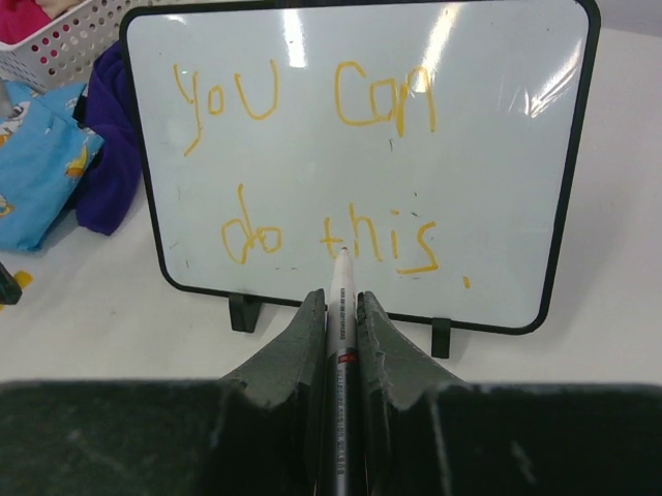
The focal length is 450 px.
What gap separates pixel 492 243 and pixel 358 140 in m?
0.110

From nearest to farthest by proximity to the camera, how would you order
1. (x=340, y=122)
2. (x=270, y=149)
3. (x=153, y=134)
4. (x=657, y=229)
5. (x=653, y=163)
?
(x=340, y=122) < (x=270, y=149) < (x=153, y=134) < (x=657, y=229) < (x=653, y=163)

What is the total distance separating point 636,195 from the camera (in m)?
0.391

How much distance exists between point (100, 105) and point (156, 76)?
236 millimetres

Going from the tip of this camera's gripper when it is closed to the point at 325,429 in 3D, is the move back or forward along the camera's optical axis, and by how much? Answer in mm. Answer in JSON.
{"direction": "back", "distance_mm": 54}

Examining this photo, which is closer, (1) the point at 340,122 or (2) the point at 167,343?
(1) the point at 340,122

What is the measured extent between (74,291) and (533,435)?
0.459m

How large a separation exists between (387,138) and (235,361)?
20.8 cm

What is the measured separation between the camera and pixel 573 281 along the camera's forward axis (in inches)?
13.94

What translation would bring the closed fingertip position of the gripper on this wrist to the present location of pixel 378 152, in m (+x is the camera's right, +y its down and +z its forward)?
(0.026, -0.079, 0.138)

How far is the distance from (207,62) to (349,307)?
231 mm

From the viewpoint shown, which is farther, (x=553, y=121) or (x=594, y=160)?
(x=594, y=160)

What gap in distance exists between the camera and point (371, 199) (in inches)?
11.83

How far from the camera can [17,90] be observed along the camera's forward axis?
1.888 feet

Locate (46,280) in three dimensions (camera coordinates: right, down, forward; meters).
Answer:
(-0.268, 0.031, 0.429)

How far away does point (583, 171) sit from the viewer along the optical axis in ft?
1.355

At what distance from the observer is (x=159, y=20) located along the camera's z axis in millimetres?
297

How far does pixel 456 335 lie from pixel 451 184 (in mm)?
126

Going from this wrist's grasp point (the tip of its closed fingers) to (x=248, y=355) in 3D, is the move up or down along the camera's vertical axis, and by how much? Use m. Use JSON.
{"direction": "down", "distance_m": 0.069}

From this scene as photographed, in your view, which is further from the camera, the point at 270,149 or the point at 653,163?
the point at 653,163

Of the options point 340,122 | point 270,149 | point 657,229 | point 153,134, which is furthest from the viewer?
point 657,229

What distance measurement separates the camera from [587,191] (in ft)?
1.312

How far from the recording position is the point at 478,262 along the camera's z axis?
29.6cm

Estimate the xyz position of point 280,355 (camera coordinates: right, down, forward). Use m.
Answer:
(-0.010, 0.022, 0.091)

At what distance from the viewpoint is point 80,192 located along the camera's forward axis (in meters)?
0.453

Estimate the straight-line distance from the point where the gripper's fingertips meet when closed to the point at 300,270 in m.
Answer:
0.189

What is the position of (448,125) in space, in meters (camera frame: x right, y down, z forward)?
(0.072, -0.074, 0.269)
